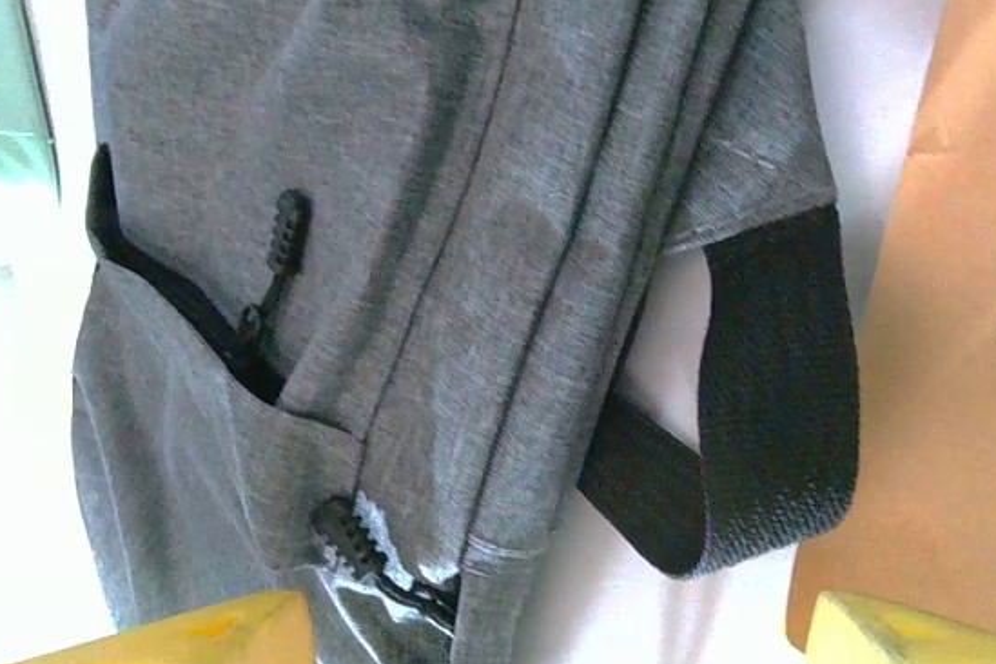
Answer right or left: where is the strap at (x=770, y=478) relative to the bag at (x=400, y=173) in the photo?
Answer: right
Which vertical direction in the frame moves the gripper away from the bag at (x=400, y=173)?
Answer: down
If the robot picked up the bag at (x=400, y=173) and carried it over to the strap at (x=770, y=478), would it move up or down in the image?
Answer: down
